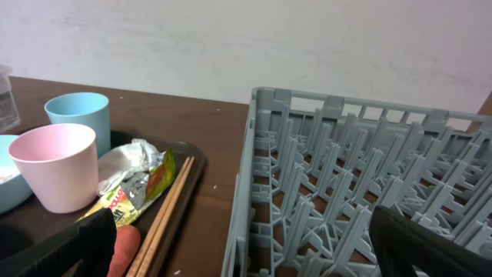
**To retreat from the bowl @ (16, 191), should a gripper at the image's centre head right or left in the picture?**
Right.

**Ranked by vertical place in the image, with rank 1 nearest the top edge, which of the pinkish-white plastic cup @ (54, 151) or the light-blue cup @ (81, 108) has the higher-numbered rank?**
The pinkish-white plastic cup.

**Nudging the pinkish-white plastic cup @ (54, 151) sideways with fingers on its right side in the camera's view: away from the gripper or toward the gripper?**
Away from the gripper.

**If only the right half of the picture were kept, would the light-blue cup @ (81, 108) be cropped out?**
Yes.

